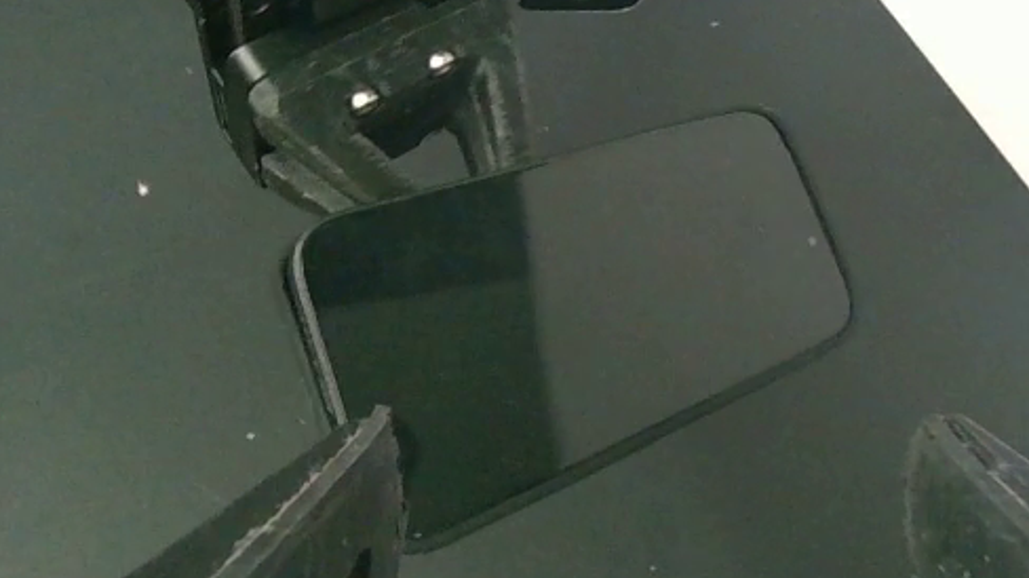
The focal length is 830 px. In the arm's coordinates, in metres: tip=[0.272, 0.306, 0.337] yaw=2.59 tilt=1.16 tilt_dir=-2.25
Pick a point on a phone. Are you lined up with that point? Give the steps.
Phone: at (545, 317)
Spot straight below the gripper: below the picture
Offset right in the picture ≈ -0.003 m
Offset up in the picture ≈ 0.059 m
Picture right, in the arm's axes = (cos(yaw), sin(yaw)) = (cos(2.59), sin(2.59)) = (-0.852, 0.524)
Picture up, in the arm's axes = (-sin(yaw), cos(yaw)) = (-0.524, -0.852)
Move = offset right × picture right + offset up × picture up = -0.003 × (-0.852, 0.524) + 0.059 × (-0.524, -0.852) = (-0.028, -0.052) m
New position = tip + move = (0.272, 0.306) + (-0.028, -0.052) = (0.244, 0.254) m
Length of the move = √((-0.028)² + (-0.052)²) = 0.059 m
Lined up (within 0.02 m)? 0.059 ≥ 0.02, so no
